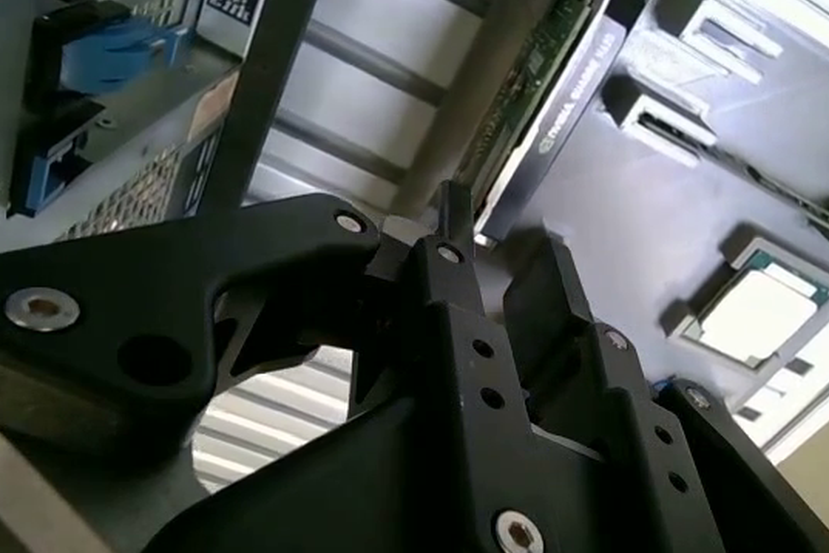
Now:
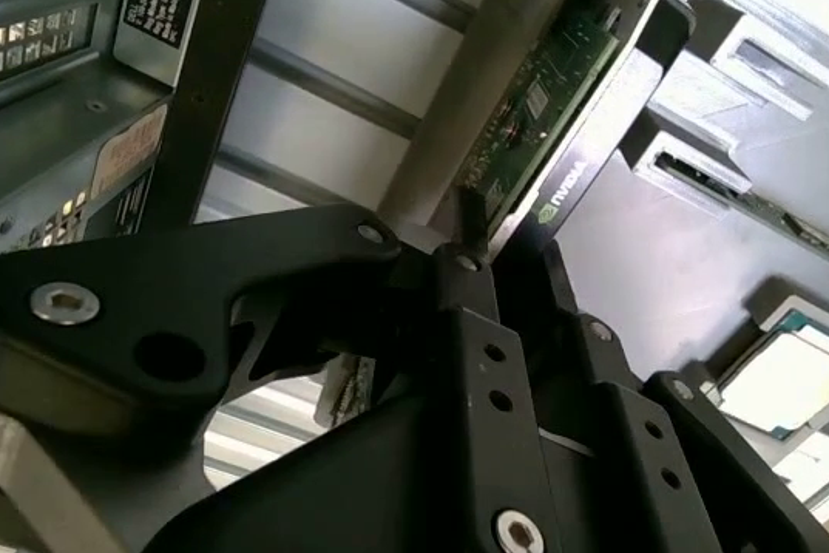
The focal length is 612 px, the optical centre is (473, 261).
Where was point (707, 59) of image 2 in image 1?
[677, 35]
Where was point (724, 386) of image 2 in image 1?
[703, 319]
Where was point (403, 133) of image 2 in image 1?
[432, 102]
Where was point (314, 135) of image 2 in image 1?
[354, 103]
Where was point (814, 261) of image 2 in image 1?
[777, 208]
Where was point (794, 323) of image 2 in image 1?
[761, 262]
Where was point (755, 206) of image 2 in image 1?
[723, 159]
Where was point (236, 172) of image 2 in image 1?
[289, 134]
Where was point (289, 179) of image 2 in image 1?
[334, 140]
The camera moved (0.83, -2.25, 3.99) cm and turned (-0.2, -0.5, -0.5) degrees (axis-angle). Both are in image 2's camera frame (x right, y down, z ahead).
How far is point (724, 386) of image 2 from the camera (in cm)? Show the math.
Match in image 1: (703, 319)
Lens distortion: small
Corrected for the turn = (703, 319) rotated by (0.2, 0.5, 0.5) degrees = (709, 319)
Shift in y = 319 − 386 = -67 px
Pixels from centre = 319 − 261 = 58 px
Depth = (focal length × move down − pixels from centre × move ahead) / shift = (612 × (-2.25) − 58 × 3.99) / (-67) = (-1377 − 231.42) / (-67) = -1608.42 / (-67) = 24.0 cm
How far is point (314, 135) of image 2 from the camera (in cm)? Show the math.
Match in image 1: (354, 103)
Lens distortion: small
Corrected for the turn = (354, 103) rotated by (0.2, 0.5, 0.5) degrees = (361, 100)
Shift in x = 361 − 314 = 47 px
Pixels from centre = 361 − 473 = -112 px
Depth = (focal length × move right − pixels from centre × move ahead) / shift = (612 × 0.83 − (-112) × 3.99) / 47 = (507.96 − (-446.88)) / 47 = 954.84 / 47 = 20.3 cm
